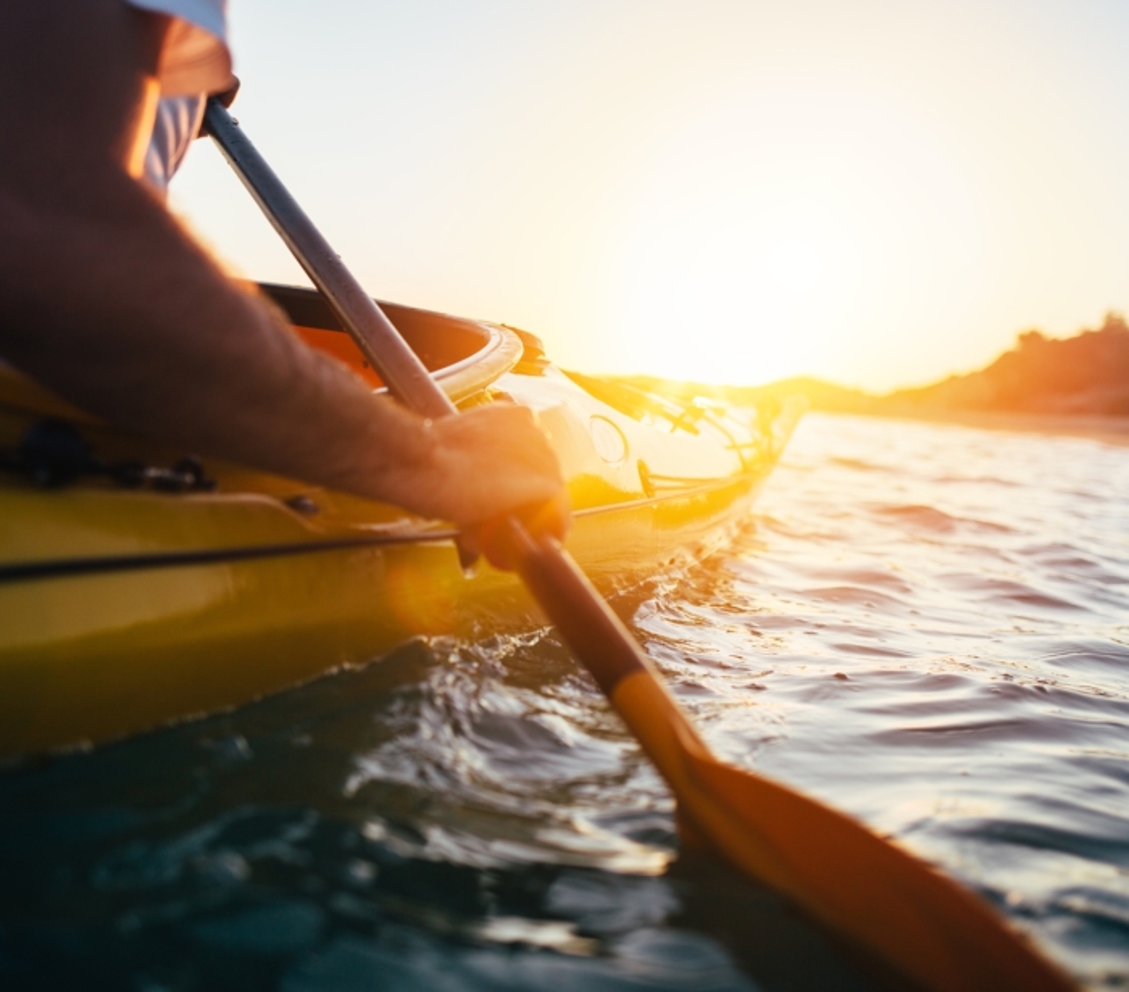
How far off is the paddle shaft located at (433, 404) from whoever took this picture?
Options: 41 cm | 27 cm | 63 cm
63 cm
